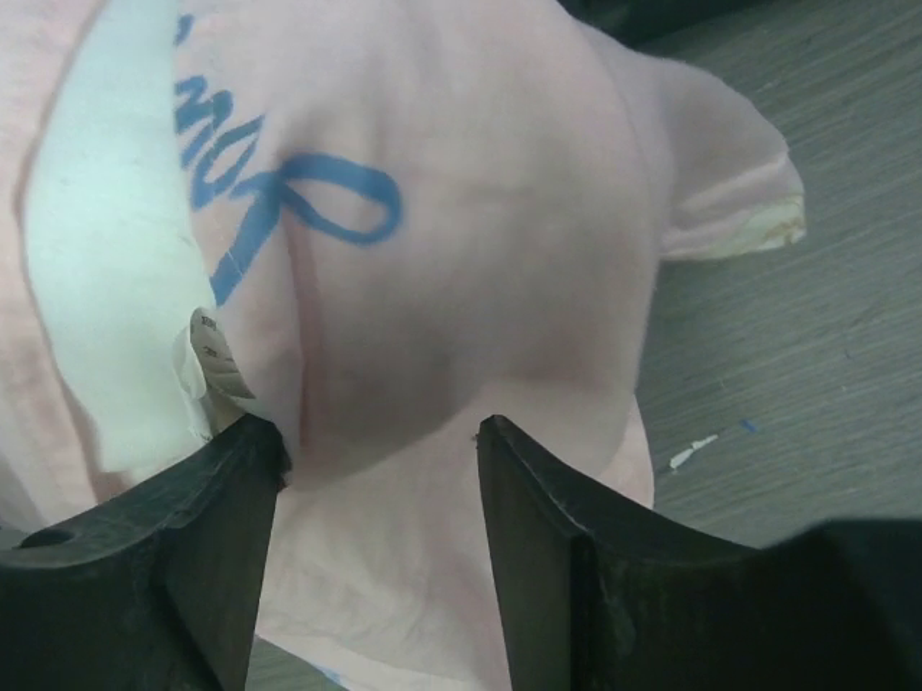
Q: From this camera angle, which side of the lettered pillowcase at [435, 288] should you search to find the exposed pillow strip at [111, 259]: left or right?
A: Left.
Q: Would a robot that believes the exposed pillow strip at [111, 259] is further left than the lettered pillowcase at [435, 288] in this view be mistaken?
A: No.
